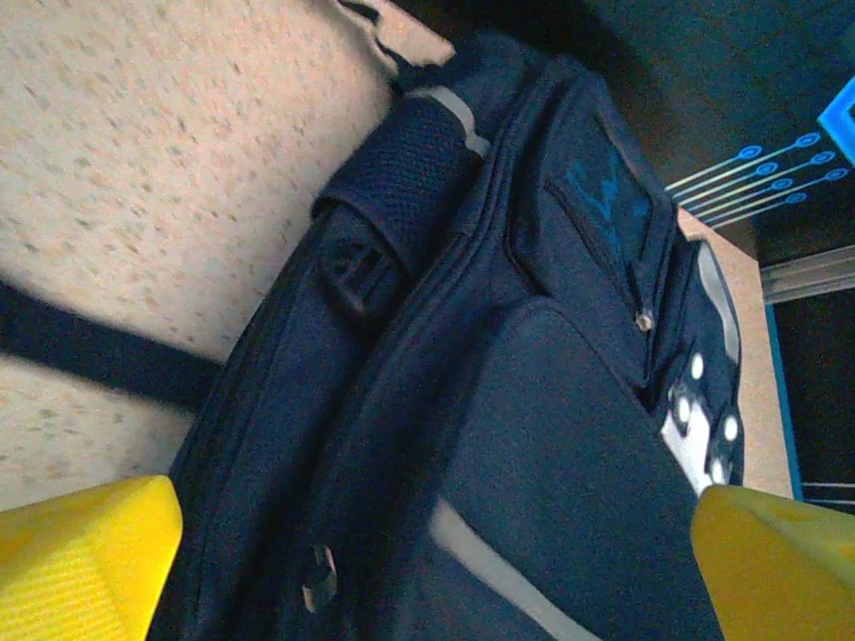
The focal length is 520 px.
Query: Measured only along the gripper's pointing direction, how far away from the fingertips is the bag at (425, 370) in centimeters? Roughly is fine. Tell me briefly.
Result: About 10 centimeters, forward only.
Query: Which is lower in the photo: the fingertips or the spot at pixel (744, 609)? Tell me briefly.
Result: In the photo, the spot at pixel (744, 609) appears lower than the fingertips.
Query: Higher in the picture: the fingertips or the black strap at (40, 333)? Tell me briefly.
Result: In the picture, the black strap at (40, 333) appears higher than the fingertips.
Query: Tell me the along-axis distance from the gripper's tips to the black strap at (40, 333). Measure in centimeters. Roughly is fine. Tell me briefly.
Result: 9 centimeters in the pointing direction.
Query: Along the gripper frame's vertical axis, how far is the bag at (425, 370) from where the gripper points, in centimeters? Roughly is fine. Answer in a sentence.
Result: It's 3 centimeters down.
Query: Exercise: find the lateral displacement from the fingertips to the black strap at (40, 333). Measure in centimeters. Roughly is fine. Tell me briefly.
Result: About 14 centimeters to the left.
